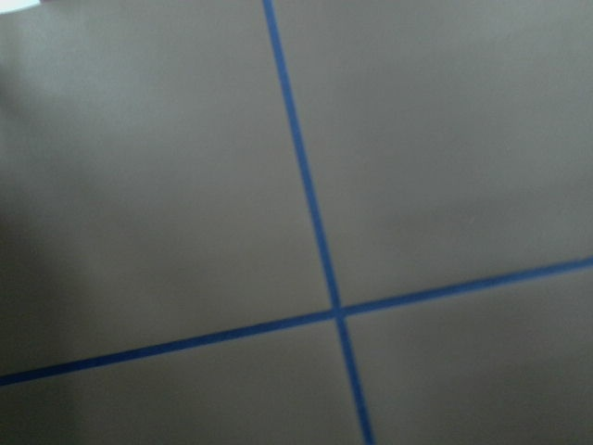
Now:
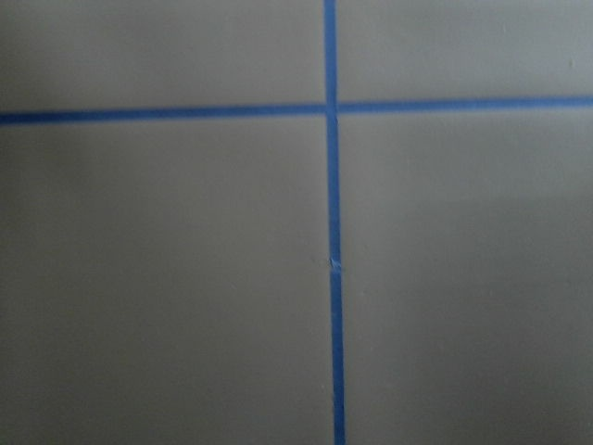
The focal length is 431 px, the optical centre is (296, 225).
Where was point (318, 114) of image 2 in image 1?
[328, 320]
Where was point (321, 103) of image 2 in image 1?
[327, 310]
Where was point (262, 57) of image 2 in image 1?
[274, 283]
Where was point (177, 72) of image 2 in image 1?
[209, 307]
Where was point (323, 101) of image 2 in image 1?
[329, 308]
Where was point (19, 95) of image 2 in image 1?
[93, 346]
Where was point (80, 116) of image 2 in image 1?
[139, 354]
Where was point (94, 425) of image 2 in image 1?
out of view
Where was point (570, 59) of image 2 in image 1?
[540, 235]
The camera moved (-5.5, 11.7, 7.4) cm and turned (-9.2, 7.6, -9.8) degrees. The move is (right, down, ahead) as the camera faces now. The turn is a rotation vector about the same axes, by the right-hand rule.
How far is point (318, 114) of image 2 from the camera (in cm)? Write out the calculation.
In image 1: (328, 320)
Lens distortion: small
Corrected for the turn = (328, 320) rotated by (9.2, -7.6, 9.8) degrees = (260, 249)
Disparity in y = 249 − 114 = 135 px
Pixels from centre = 249 − 225 = 24 px
Depth = (focal length × move down − pixels from centre × move ahead) / disparity = (431 × 11.7 − 24 × 7.4) / 135 = (5042.7 − 177.6) / 135 = 4865.1 / 135 = 36.0 cm
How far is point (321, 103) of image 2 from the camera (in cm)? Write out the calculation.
In image 1: (327, 310)
Lens distortion: small
Corrected for the turn = (327, 310) rotated by (9.2, -7.6, 9.8) degrees = (261, 239)
Disparity in y = 239 − 103 = 136 px
Pixels from centre = 239 − 225 = 14 px
Depth = (focal length × move down − pixels from centre × move ahead) / disparity = (431 × 11.7 − 14 × 7.4) / 136 = (5042.7 − 103.6) / 136 = 4939.1 / 136 = 36.3 cm
